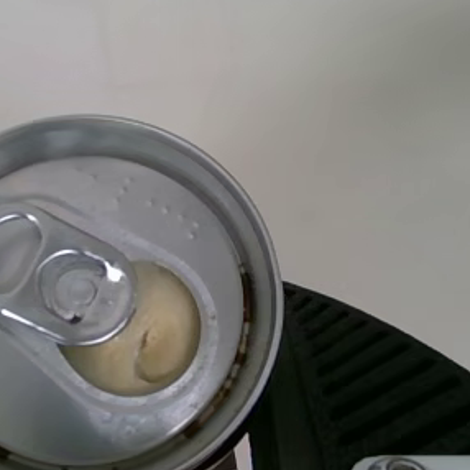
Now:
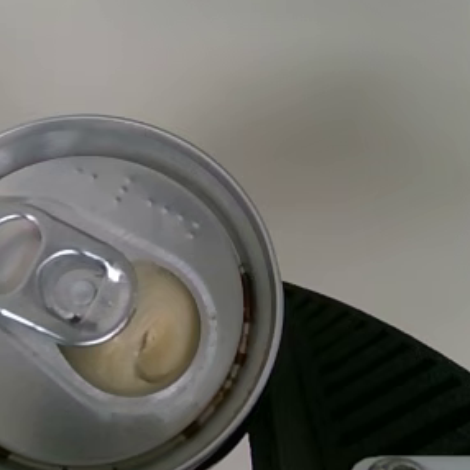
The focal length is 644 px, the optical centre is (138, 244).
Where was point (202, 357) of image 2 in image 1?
moved
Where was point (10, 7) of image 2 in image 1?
out of view
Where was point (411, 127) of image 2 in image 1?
out of view
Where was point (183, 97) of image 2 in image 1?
[407, 12]
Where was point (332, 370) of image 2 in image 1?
on the gripper
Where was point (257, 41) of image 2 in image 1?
out of view
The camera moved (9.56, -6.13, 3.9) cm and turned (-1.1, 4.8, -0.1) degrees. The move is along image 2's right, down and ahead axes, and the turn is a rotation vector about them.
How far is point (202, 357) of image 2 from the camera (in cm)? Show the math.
Match in image 1: it moved, so can't triangulate
Estimated depth ≈ 10.0 cm
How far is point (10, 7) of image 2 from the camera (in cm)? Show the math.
Match in image 1: out of view, so can't triangulate
Estimated depth ≈ 32.1 cm
